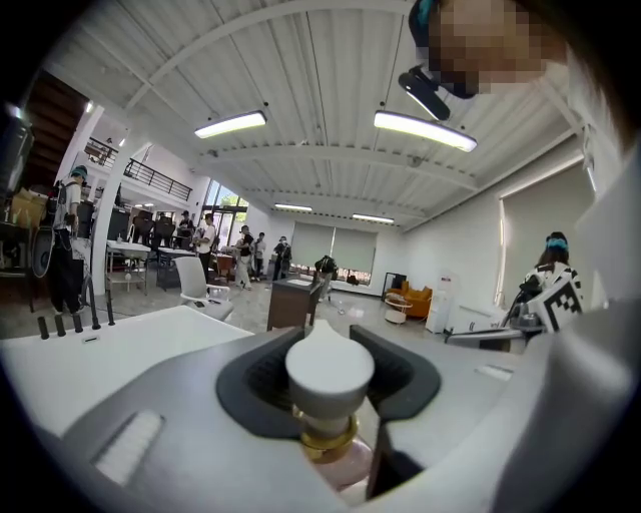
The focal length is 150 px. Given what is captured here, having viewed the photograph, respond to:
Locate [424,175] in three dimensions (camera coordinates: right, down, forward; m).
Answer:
(1.797, -1.419, 2.242)

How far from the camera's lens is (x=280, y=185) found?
3730 mm

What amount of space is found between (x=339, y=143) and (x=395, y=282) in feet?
14.62

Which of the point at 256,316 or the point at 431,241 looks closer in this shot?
the point at 256,316

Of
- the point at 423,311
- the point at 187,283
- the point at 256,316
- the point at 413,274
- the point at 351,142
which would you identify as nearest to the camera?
the point at 187,283

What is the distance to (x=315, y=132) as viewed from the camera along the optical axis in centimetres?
181.8

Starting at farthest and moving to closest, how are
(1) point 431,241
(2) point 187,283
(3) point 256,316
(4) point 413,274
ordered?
1. (4) point 413,274
2. (1) point 431,241
3. (3) point 256,316
4. (2) point 187,283

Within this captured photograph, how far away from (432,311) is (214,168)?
18.908ft

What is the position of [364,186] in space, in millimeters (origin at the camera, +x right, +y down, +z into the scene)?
(896, -1519, 3152)

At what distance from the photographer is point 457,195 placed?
2.35 m

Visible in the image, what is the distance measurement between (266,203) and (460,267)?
5438mm

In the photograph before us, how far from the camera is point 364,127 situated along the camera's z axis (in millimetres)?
1588

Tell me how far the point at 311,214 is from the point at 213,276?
11.186 ft

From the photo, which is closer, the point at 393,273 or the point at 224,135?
the point at 224,135

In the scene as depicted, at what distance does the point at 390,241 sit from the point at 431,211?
170.6 centimetres

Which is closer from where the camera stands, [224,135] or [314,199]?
[224,135]

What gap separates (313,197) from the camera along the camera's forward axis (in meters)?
4.04

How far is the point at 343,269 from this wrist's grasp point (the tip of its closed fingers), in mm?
4778

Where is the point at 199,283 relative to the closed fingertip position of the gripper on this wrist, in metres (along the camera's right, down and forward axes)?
(-1.347, 0.253, 1.243)

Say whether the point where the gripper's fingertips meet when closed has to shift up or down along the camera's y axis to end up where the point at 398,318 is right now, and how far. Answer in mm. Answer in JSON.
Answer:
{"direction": "down", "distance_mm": 1314}

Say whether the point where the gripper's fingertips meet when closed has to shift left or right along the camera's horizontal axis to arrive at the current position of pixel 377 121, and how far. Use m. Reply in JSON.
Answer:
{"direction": "right", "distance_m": 0.528}

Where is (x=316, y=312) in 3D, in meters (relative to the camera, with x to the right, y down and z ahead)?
(-0.144, 1.203, 3.047)

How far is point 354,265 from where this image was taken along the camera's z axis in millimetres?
4818

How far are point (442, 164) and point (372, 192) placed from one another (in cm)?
169.6

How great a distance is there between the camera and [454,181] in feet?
6.02

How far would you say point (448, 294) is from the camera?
8.116 ft

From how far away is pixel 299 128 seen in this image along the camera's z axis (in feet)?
5.77
